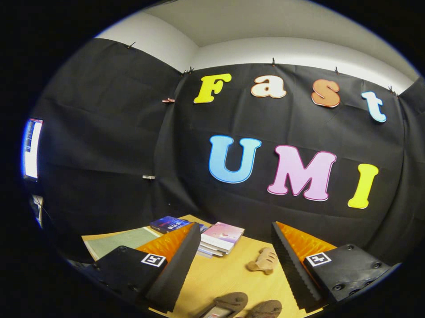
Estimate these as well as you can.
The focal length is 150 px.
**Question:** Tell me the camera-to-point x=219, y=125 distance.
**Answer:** 1012 millimeters.

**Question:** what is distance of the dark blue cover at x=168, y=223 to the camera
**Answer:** 712 millimeters.

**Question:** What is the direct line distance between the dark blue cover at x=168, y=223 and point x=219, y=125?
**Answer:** 796 millimeters.

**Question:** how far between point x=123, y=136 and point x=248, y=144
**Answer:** 955 millimeters.

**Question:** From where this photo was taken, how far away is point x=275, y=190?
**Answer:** 751 millimeters.

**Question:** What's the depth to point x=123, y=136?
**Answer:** 1005 millimeters.

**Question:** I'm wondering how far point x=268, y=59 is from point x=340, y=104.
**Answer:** 786 millimeters.

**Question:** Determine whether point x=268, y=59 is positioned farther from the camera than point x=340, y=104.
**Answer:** Yes.

